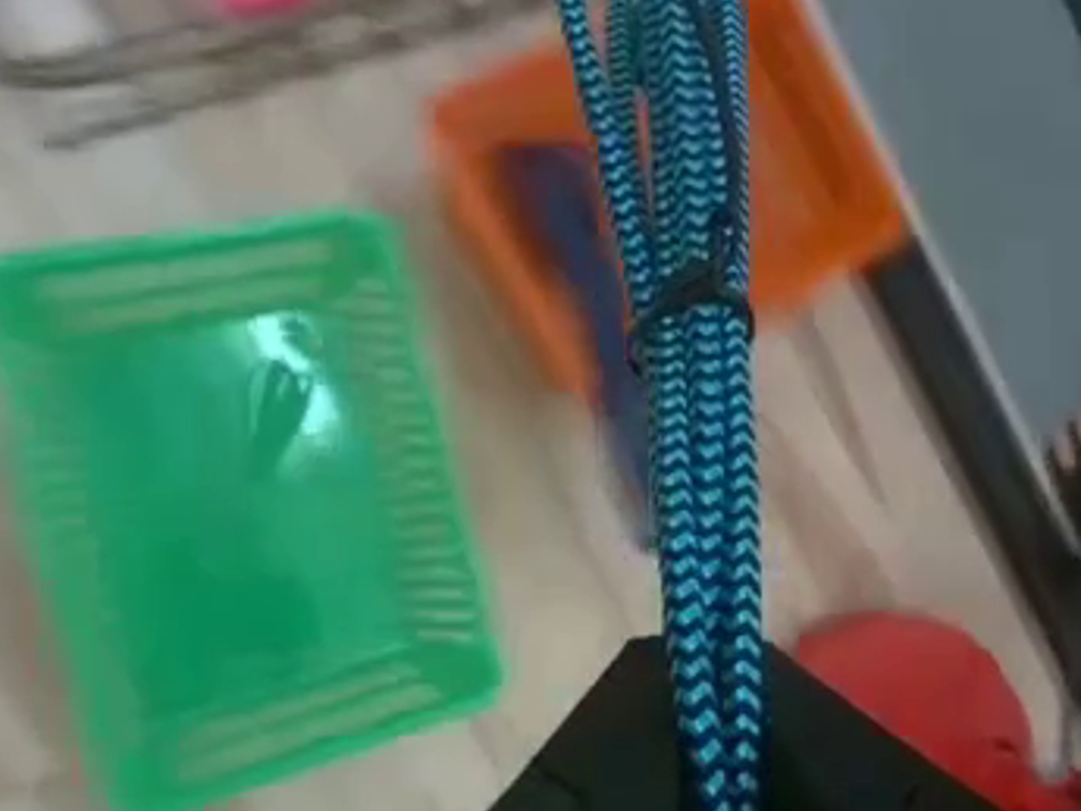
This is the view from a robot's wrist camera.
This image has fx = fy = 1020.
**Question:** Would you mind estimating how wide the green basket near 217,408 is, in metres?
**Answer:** Approximately 0.11m.

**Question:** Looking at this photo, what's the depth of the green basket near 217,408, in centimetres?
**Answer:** Approximately 33cm.

